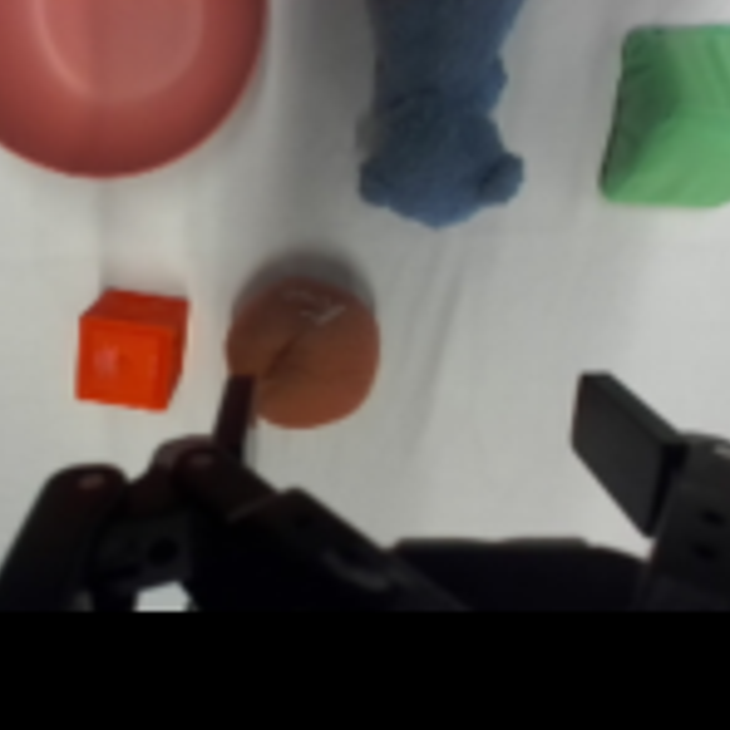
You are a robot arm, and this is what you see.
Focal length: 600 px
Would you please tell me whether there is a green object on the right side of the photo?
Yes, there is.
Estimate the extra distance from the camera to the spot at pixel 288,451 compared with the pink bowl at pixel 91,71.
About 4.3 inches
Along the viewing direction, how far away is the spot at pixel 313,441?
About 16.7 inches
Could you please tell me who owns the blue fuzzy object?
Sorry, the photo can't tell me.
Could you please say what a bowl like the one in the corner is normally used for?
It is normally used for holding or serving food.
